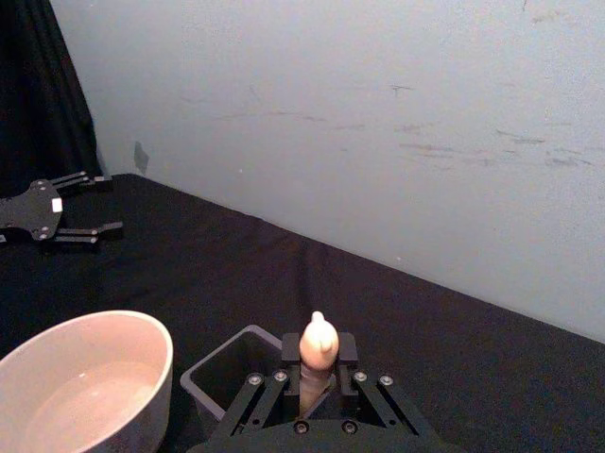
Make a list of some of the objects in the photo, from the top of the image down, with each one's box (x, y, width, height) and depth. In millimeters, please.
- pink bowl: [0, 310, 173, 143], 315 mm
- black plastic container: [181, 325, 101, 114], 206 mm

